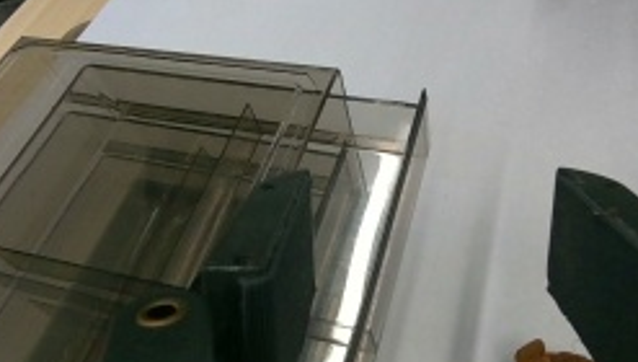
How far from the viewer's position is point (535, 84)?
0.302 m

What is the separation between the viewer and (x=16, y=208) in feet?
0.742

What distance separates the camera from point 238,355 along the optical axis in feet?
0.245

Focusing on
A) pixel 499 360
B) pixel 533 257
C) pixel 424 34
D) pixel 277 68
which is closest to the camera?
pixel 277 68

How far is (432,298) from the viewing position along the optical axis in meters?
0.243

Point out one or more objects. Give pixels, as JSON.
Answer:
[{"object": "slightly pulled-out drawer", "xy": [388, 213]}]

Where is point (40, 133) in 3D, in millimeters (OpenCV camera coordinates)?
(-107, -19, 230)

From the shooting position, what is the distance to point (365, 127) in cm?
19.9

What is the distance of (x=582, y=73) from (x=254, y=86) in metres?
0.203

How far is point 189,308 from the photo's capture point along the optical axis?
72mm

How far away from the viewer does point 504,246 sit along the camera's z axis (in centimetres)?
25.0

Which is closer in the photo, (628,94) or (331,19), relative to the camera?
(628,94)

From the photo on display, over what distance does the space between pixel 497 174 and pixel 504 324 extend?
0.255ft

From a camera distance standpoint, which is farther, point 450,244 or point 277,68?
point 450,244

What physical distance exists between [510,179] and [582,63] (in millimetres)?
93

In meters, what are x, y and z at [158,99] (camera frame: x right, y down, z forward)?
(-0.059, -0.031, 0.219)

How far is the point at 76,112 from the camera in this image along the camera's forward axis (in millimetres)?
236

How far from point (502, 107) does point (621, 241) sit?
234mm
